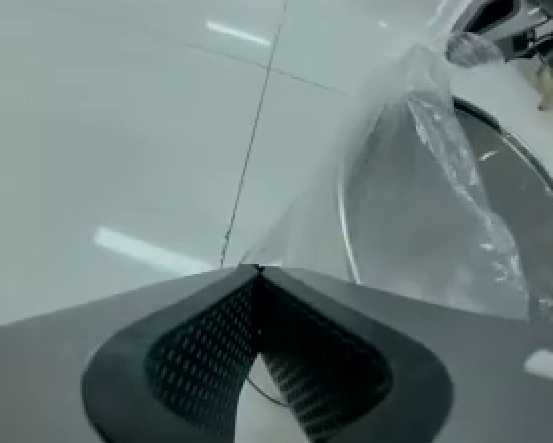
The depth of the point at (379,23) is 887 millimetres.
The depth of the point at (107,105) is 452 millimetres.
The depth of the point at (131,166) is 432 millimetres.
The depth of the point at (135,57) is 511 millimetres.
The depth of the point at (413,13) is 1041 millimetres.
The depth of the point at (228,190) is 471 millimetres.
